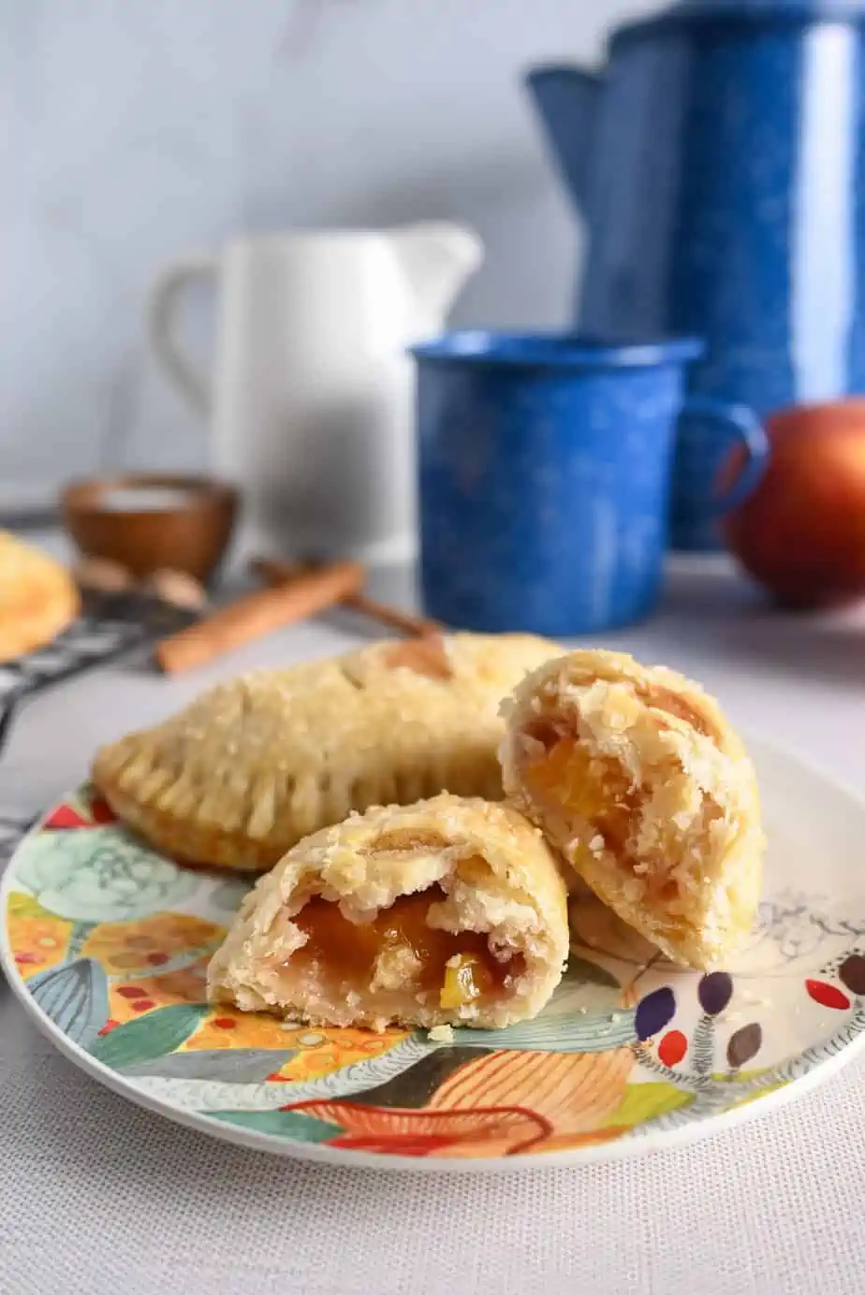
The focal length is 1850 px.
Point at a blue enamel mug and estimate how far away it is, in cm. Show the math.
Position in the image: (554, 477)
Endpoints: (435, 617), (673, 340)
Size in the image = √((673 - 435)² + (617 - 340)²) = 365 px
Real size ≈ 11.4 cm
Depth = focal length · real size / size in the image = 1850 · 11.4 / 365 = 57.8 cm
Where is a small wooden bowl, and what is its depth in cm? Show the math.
Position in the image: (152, 525)
Endpoints: (61, 516), (233, 527)
Size in the image = √((233 - 61)² + (527 - 516)²) = 172 px
Real size ≈ 5.8 cm
Depth = focal length · real size / size in the image = 1850 · 5.8 / 172 = 62.4 cm
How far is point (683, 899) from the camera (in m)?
0.404
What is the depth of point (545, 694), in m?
0.426
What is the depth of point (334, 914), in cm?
40.2
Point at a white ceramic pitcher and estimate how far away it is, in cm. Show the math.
Position in the image: (317, 376)
Endpoints: (304, 555), (328, 233)
Size in the image = √((328 - 304)² + (555 - 233)²) = 323 px
Real size ≈ 11.4 cm
Depth = focal length · real size / size in the image = 1850 · 11.4 / 323 = 65.3 cm
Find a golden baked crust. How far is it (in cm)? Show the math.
Position in the image: (318, 748)
Endpoints: (117, 809), (556, 650)
Size in the image = √((556 - 117)² + (809 - 650)²) = 467 px
Real size ≈ 11.4 cm
Depth = focal length · real size / size in the image = 1850 · 11.4 / 467 = 45.2 cm
